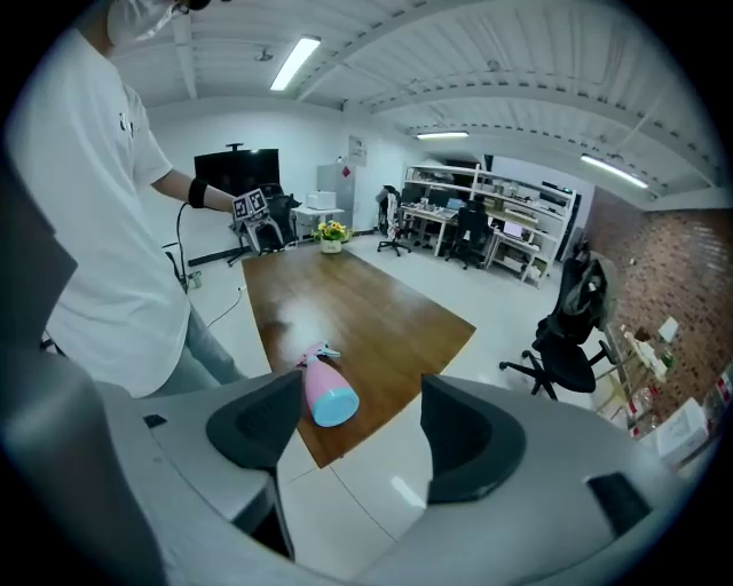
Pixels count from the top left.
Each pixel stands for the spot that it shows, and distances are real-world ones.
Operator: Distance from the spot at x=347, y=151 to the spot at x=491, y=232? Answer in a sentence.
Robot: The distance is about 308 cm.
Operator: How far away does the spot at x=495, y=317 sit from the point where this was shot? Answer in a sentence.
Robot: I'd estimate 173 cm.
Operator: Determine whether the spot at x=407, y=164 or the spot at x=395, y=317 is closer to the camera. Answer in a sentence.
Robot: The spot at x=395, y=317 is closest.
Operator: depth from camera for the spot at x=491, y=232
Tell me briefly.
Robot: Depth: 255 cm.
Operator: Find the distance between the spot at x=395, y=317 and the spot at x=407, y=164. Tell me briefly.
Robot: Roughly 474 cm in a straight line.
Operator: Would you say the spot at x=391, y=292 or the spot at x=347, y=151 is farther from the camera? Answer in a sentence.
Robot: It would be the spot at x=347, y=151.
